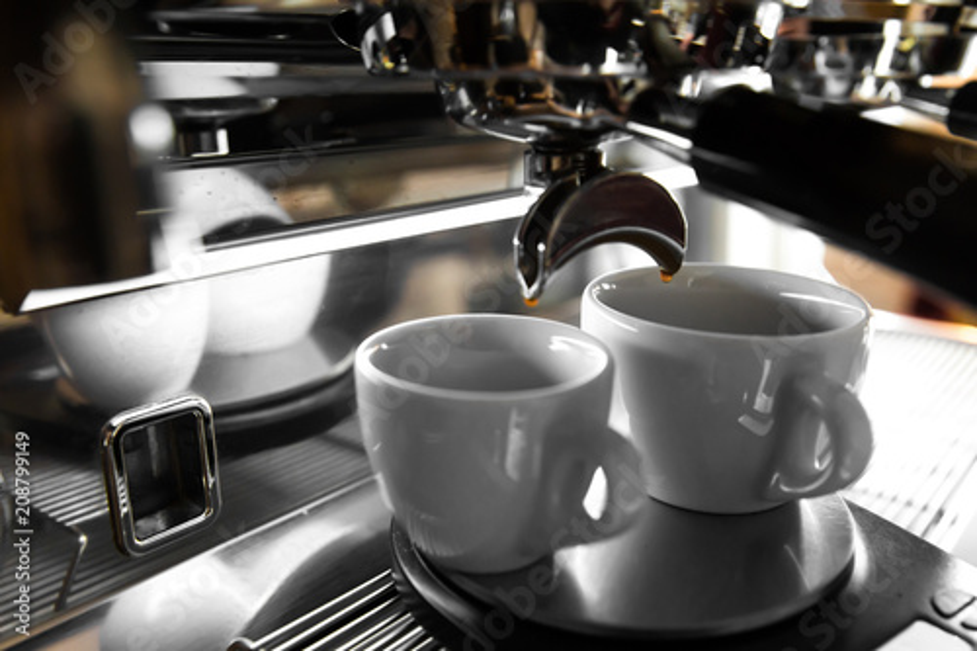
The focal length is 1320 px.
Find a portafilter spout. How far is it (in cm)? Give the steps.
Position in the image: (593, 216)
Edges: (524, 217), (682, 216)
Span in pixels = sqrt((682 - 524)^2 + (217 - 216)^2) = 158 px
Real span ≈ 4.2 cm
Distance from the camera = focal length * real span / span in pixels = 1320 * 4.2 / 158 = 35.1 cm
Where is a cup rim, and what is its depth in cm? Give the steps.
Position in the image: (727, 335)
Edges: (585, 296), (872, 311)
Span in pixels = sqrt((872 - 585)^2 + (311 - 296)^2) = 287 px
Real span ≈ 9.1 cm
Distance from the camera = focal length * real span / span in pixels = 1320 * 9.1 / 287 = 41.9 cm
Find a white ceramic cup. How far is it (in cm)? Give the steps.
Position in the image: (737, 382)
Edges: (585, 294), (868, 458)
Span in pixels = sqrt((868 - 585)^2 + (458 - 294)^2) = 327 px
Real span ≈ 10.0 cm
Distance from the camera = focal length * real span / span in pixels = 1320 * 10.0 / 327 = 40.4 cm
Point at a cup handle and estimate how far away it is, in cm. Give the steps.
Position in the image: (804, 444)
Edges: (806, 495), (837, 382)
Span in pixels = sqrt((837 - 806)^2 + (495 - 382)^2) = 117 px
Real span ≈ 3.5 cm
Distance from the camera = focal length * real span / span in pixels = 1320 * 3.5 / 117 = 39.5 cm
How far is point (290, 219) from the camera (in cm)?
45.2
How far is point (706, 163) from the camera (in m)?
0.36
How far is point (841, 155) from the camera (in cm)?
33.8
